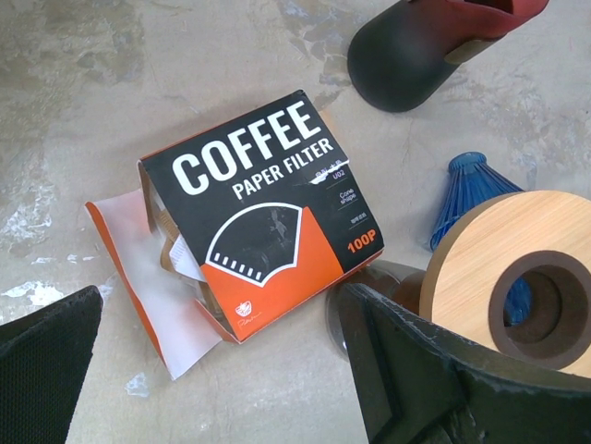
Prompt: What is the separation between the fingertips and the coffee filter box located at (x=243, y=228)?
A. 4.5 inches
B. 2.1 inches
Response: A.

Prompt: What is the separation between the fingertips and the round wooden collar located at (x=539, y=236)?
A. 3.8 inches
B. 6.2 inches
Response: B.

